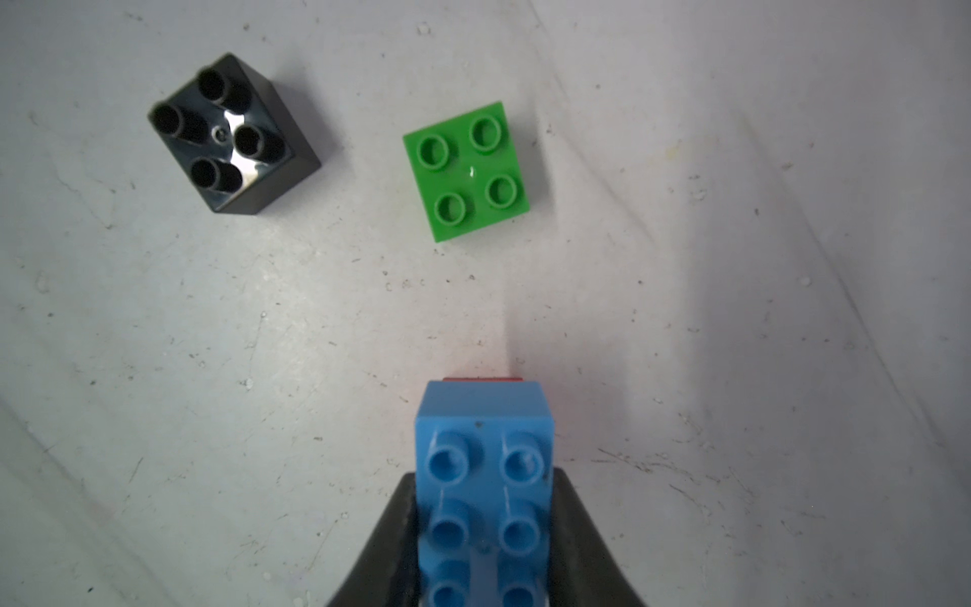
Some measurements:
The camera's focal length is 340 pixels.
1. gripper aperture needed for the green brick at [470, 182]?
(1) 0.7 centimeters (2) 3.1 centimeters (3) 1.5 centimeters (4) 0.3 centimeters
2
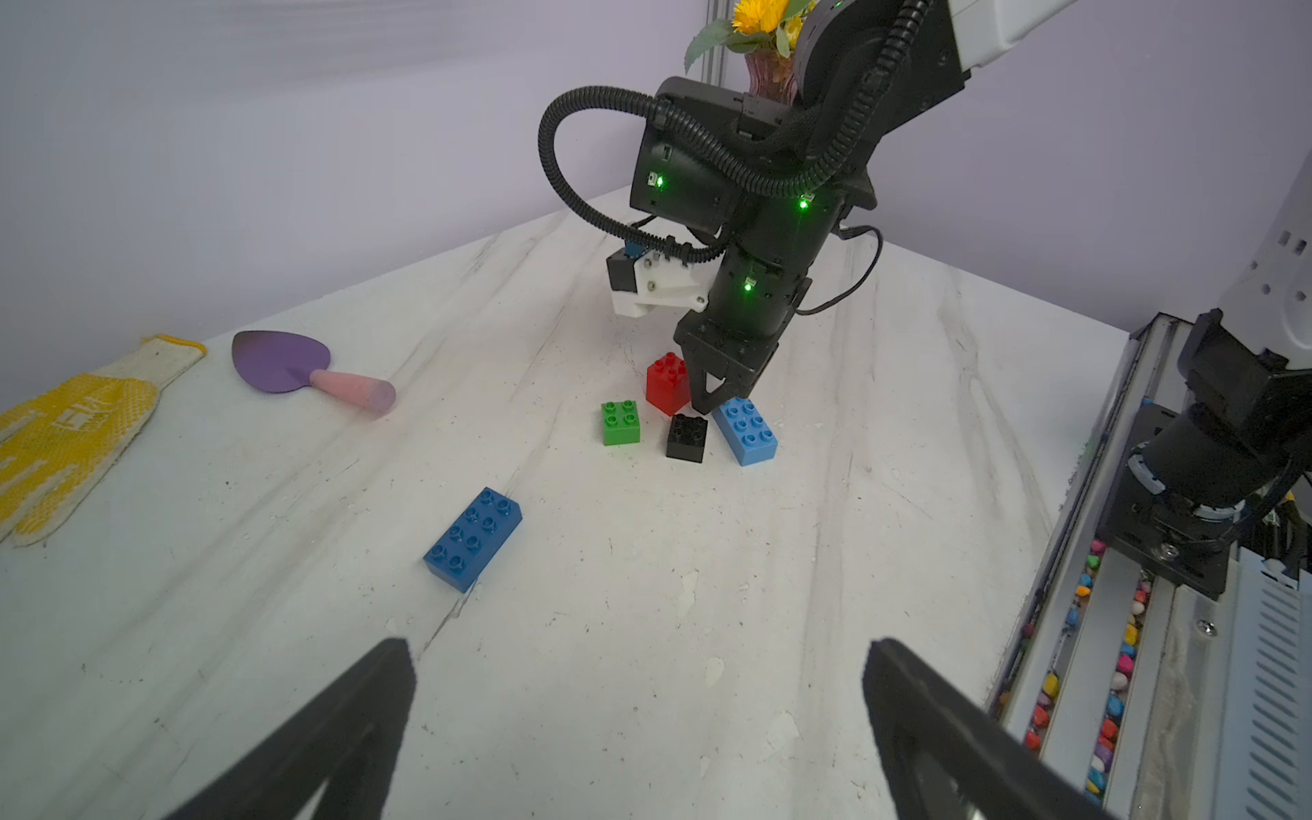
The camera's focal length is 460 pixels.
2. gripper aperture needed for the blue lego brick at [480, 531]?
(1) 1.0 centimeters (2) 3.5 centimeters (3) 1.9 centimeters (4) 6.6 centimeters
2
